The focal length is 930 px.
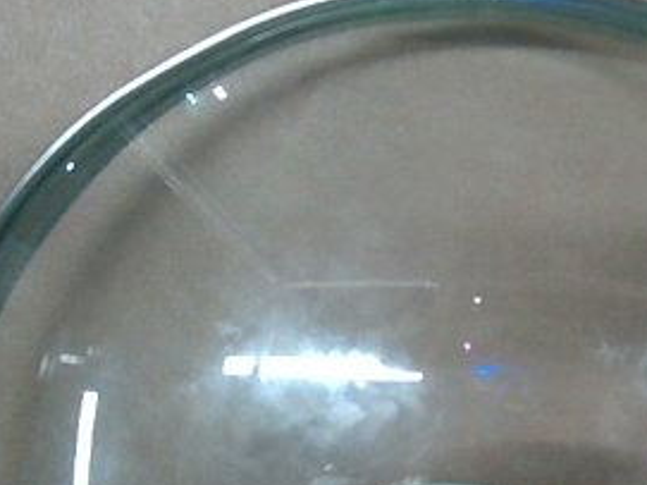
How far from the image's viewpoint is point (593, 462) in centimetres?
18.6

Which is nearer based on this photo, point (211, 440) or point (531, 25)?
point (531, 25)

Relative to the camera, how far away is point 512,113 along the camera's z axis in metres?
0.187

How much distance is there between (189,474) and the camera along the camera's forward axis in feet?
0.677

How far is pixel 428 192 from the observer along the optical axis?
0.192m

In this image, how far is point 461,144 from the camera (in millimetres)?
190

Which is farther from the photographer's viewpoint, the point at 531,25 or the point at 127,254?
the point at 127,254

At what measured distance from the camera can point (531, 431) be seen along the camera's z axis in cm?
18.8

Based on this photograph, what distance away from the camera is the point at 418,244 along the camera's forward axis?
0.630 ft

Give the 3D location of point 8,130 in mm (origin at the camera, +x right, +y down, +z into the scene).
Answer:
(-68, -24, 225)

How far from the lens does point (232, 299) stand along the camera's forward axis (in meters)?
0.202

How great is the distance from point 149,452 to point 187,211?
0.053 m

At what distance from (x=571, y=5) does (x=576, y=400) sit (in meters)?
0.079

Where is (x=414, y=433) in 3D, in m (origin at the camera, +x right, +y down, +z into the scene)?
(0.019, 0.040, 0.192)

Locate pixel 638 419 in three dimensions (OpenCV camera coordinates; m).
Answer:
(0.065, 0.036, 0.183)

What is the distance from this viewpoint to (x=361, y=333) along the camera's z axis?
19.5 cm

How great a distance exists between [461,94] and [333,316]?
0.052 m

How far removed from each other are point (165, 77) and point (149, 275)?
0.041 metres

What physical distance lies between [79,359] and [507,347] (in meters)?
0.092

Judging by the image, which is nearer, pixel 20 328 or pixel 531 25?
pixel 531 25

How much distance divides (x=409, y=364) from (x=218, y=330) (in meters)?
0.041
